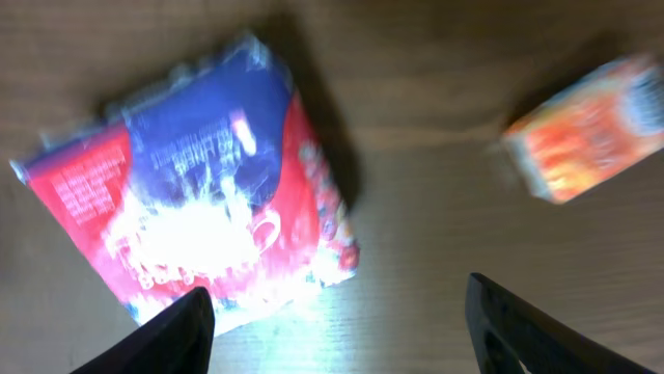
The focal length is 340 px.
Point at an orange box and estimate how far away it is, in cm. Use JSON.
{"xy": [591, 131], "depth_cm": 18.4}
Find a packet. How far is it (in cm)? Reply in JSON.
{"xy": [190, 196], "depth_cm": 15.9}
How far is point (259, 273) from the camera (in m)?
0.172
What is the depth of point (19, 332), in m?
0.234
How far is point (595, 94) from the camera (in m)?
0.182
